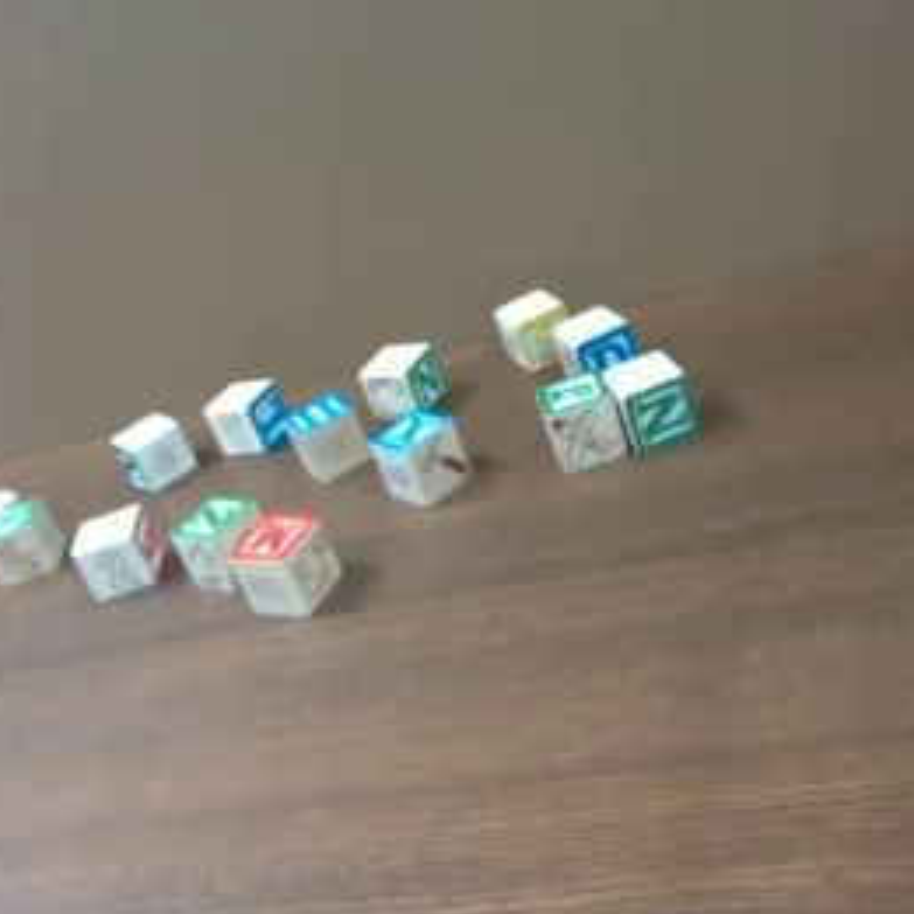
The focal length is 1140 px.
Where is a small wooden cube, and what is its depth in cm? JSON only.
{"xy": [281, 555], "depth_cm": 45.5}
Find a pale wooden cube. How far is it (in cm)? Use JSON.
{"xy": [421, 457], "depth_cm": 50.2}
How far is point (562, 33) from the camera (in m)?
0.57
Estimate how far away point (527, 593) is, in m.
0.43
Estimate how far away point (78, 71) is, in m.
0.61
